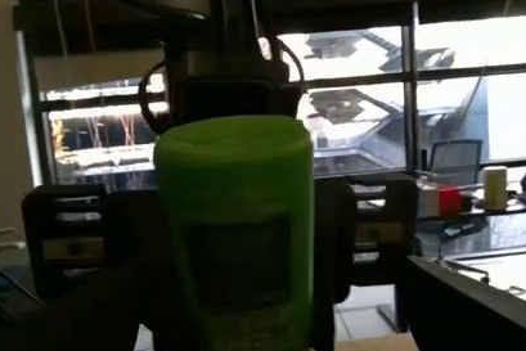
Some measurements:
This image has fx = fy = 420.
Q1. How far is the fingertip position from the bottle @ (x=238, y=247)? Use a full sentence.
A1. From the fingertips, the distance to the bottle @ (x=238, y=247) comes to 1.4 centimeters.

